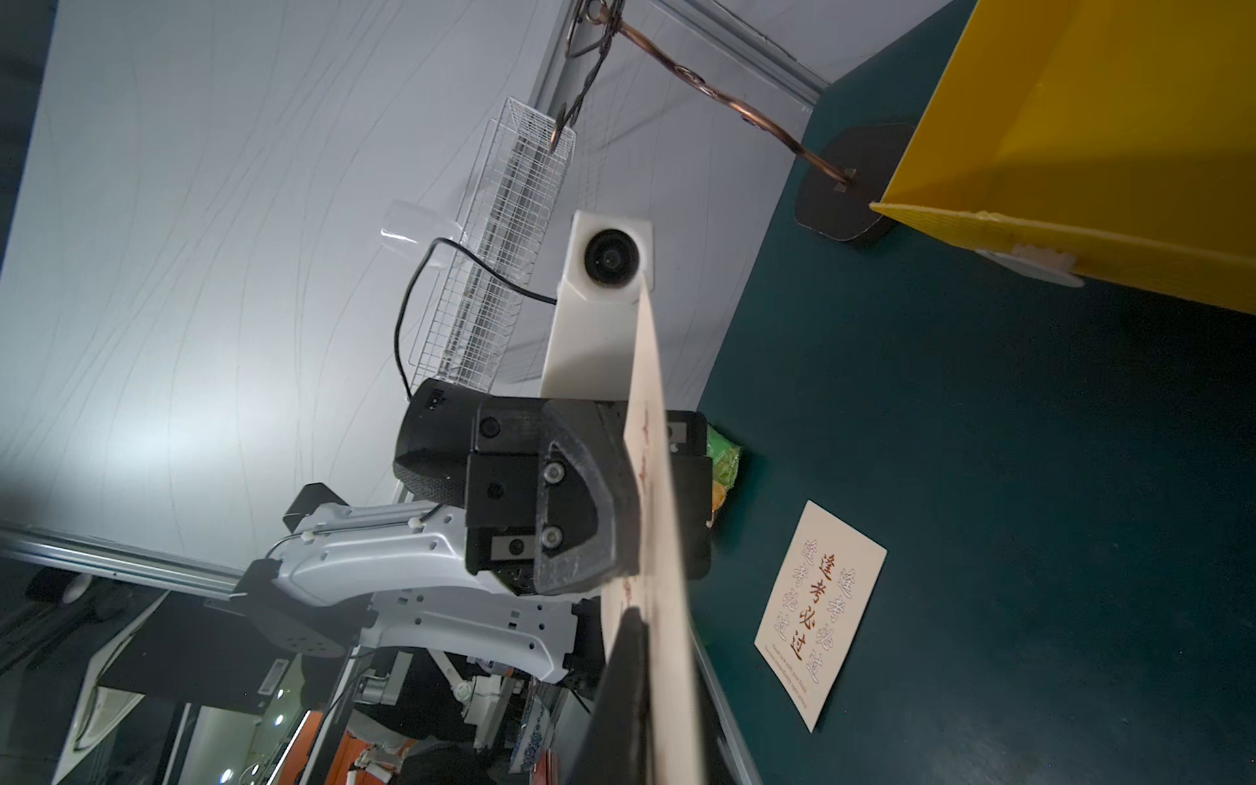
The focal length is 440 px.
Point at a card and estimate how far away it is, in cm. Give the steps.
Location: (831, 568)
Endpoints: (784, 685), (848, 525)
Apparent size = √((848 − 784)² + (685 − 525)²) = 172 px
Real size ≈ 13.7 cm
Distance from the camera = focal length × real size ÷ apparent size = 440 × 13.7 ÷ 172 = 35.0 cm
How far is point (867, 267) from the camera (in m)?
0.46
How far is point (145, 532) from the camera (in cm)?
64.9
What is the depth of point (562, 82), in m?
0.66
